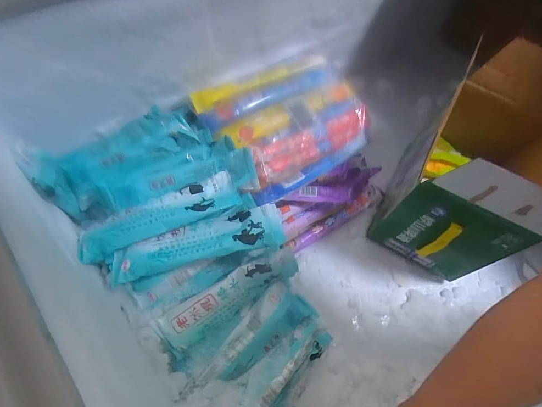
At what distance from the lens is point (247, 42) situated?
51.6 centimetres

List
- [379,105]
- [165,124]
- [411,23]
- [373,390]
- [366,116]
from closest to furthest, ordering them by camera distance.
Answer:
[165,124]
[373,390]
[366,116]
[411,23]
[379,105]

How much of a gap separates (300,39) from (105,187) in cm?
46.9

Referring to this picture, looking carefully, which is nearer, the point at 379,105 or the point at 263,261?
the point at 263,261

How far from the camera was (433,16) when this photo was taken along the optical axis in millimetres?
776

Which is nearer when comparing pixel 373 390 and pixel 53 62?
pixel 53 62

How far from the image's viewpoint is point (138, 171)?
0.407 meters

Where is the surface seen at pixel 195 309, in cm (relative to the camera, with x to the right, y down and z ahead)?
(-9.2, 12.9, 38.5)

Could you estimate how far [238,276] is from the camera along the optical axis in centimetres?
39.5

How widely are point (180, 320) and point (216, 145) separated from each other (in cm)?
23.3

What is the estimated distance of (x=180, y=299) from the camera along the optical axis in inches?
15.75

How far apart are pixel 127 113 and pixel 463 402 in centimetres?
54.3

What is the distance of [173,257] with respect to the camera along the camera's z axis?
0.359 meters

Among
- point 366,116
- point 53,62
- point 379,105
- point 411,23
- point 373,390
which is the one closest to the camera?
point 53,62

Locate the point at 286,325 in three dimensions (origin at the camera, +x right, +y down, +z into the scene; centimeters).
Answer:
(2.0, 16.2, 42.5)

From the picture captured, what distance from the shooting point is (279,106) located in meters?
0.532

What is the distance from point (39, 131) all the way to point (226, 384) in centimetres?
39.3

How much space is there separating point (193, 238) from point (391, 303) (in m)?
0.392

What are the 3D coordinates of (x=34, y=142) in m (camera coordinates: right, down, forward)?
(-0.299, -0.077, 0.391)

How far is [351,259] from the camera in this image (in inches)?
24.14

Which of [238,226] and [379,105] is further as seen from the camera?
[379,105]

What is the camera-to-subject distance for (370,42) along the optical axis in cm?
76.9

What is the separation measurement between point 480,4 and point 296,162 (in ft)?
2.329
